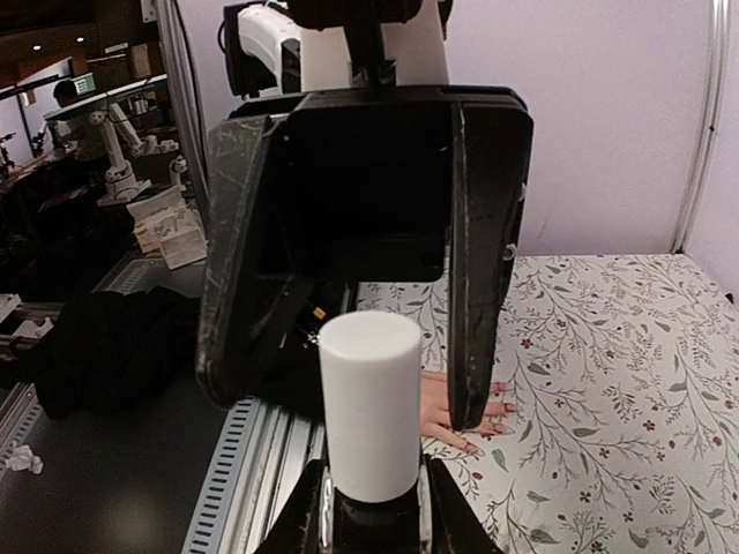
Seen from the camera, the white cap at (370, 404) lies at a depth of 5cm.
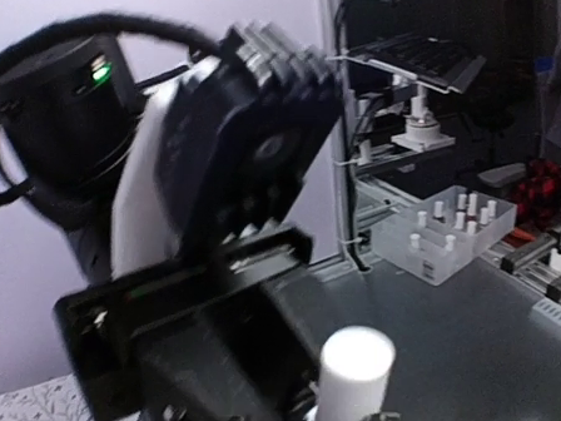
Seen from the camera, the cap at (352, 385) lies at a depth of 8cm.
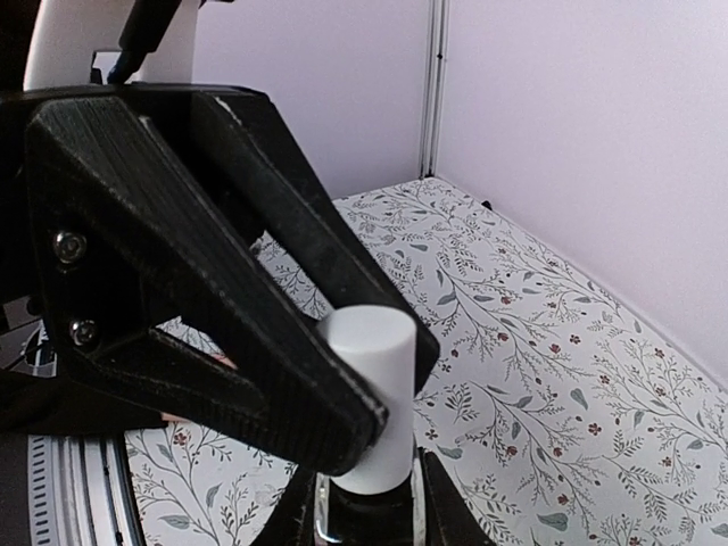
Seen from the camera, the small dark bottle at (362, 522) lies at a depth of 7cm.
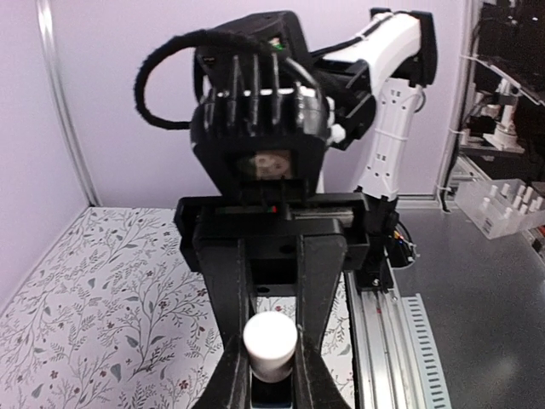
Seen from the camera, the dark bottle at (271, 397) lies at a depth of 8cm.
